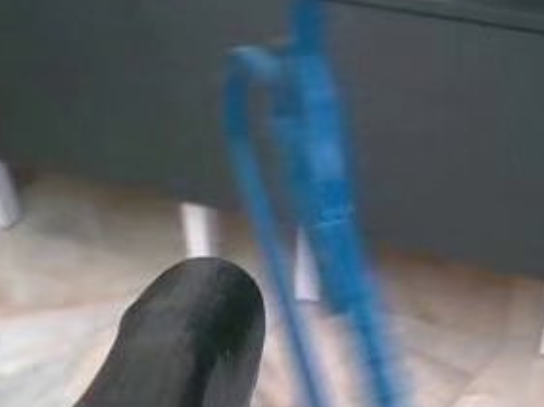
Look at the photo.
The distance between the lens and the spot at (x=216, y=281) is 0.095 metres.
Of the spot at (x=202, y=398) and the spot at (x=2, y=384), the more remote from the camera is the spot at (x=2, y=384).
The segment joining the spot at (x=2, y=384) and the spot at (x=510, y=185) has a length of 0.710 metres.
